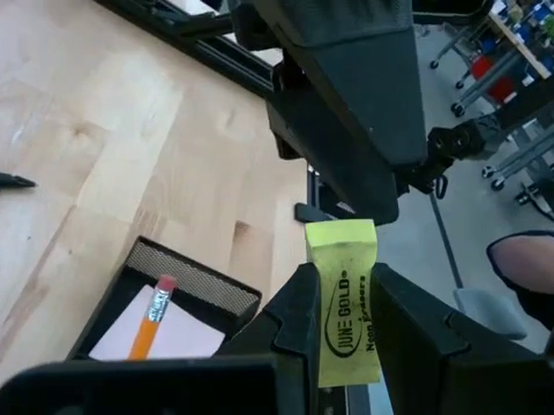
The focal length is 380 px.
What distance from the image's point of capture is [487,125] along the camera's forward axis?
57.9cm

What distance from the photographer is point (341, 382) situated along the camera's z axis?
0.107m

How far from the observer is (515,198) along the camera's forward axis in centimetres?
389.3

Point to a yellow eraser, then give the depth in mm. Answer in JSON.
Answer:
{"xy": [343, 302], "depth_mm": 103}

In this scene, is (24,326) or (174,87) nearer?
(24,326)

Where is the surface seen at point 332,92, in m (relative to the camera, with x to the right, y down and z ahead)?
(0.014, -0.028, 0.092)

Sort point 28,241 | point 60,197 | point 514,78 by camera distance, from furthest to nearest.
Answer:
point 514,78 → point 60,197 → point 28,241

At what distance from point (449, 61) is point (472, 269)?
3998 millimetres

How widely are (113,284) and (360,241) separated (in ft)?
0.798

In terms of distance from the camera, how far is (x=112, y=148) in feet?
1.212

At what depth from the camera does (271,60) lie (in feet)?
2.084

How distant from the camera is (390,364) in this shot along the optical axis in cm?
8.1

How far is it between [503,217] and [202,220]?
12.311ft

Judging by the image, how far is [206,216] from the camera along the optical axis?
15.04 inches

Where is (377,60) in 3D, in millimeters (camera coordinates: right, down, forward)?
(25, -36, 90)

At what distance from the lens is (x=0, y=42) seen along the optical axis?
37.2 centimetres

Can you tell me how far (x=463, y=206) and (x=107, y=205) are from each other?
3148 mm
